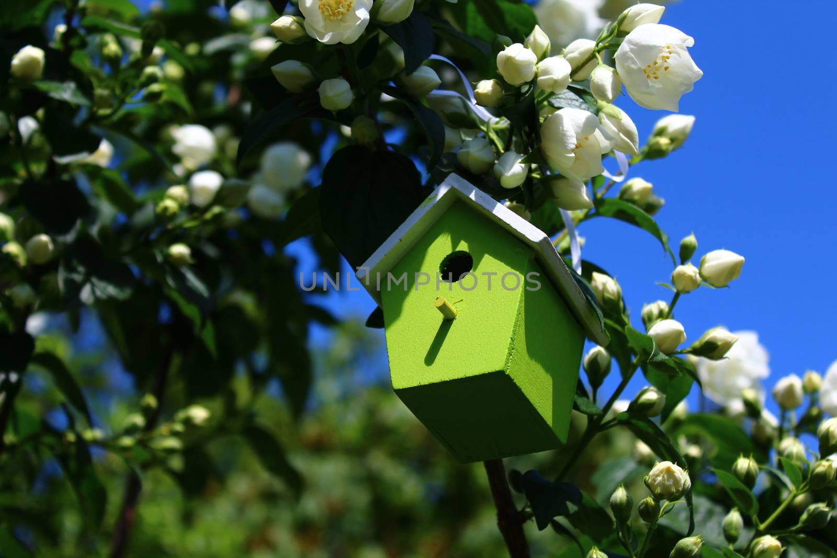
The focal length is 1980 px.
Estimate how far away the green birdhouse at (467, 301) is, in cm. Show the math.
Endpoints: (375, 252), (565, 442)
Physical span ~ 10.9 cm
Apparent span = sqrt((565 - 375)**2 + (442 - 252)**2) = 269 px
Depth = focal length * physical span / apparent span = 1980 * 10.9 / 269 = 80.2 cm
